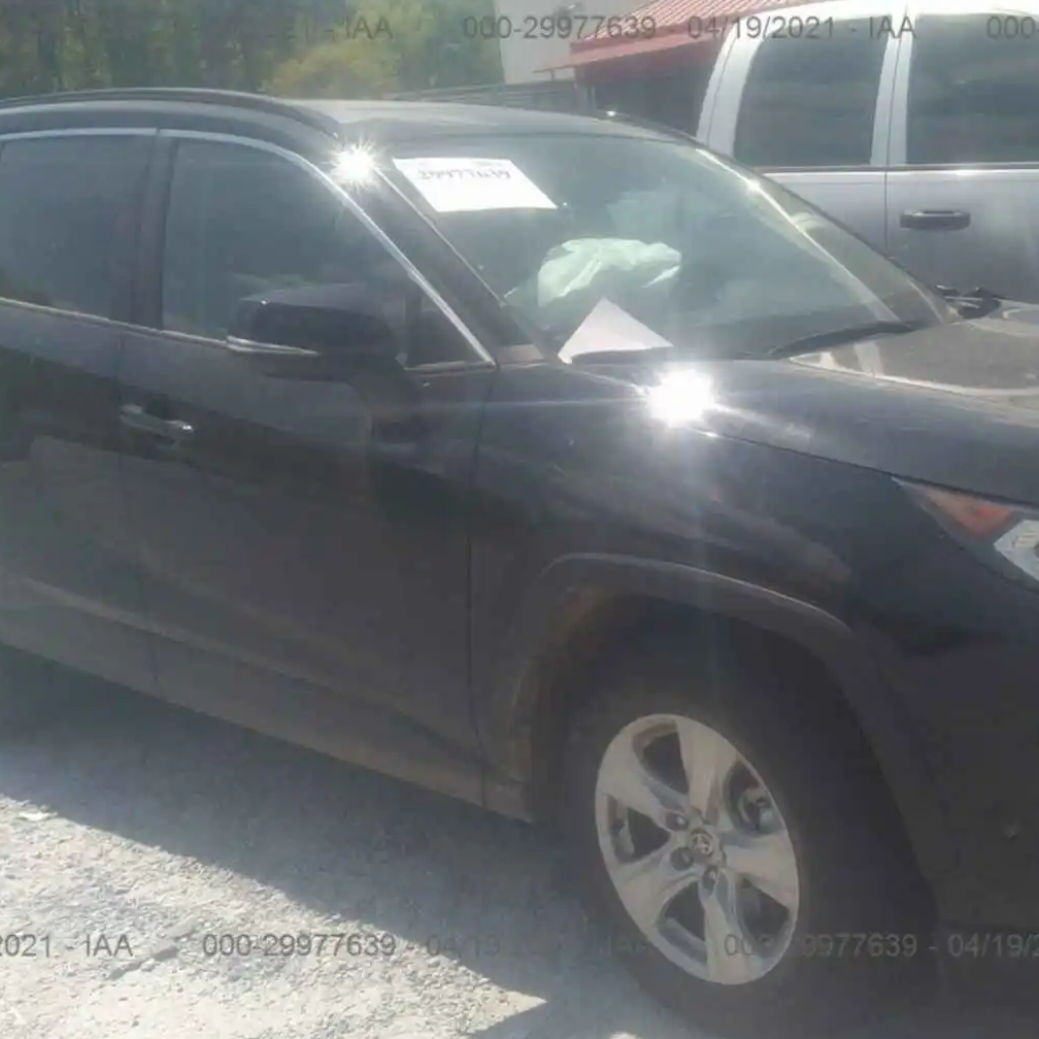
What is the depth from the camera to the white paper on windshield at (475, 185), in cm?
363.5
